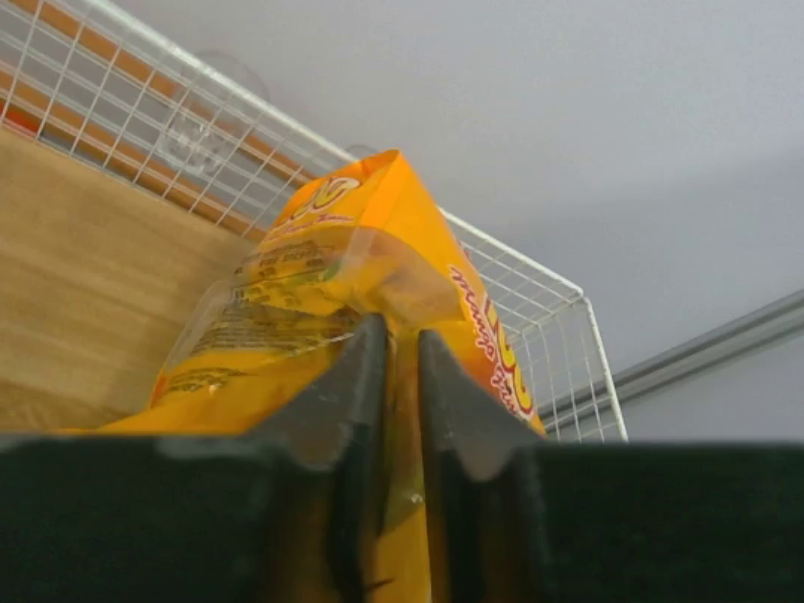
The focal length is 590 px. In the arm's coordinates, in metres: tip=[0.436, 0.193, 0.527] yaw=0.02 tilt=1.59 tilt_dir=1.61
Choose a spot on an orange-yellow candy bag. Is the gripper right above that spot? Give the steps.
Orange-yellow candy bag: at (372, 242)
Going straight down, the gripper lands at: (400, 331)
Error right in the image ≈ -0.016 m
Error up in the image ≈ 0.014 m
Image right, in the arm's axes = (cos(yaw), sin(yaw)) = (cos(0.02), sin(0.02)) = (1.000, 0.020)
Image up, in the arm's axes = (-sin(yaw), cos(yaw)) = (-0.020, 1.000)
Move = error right · image right + error up · image up = -0.016 · (1.000, 0.020) + 0.014 · (-0.020, 1.000) = (-0.016, 0.014) m
Goal = tip + move = (0.436, 0.193) + (-0.016, 0.014) = (0.420, 0.207) m
Distance to move = √((-0.016)² + 0.014²) = 0.021 m
Lined up (within 0.02 m)? 0.021 ≥ 0.02, so no
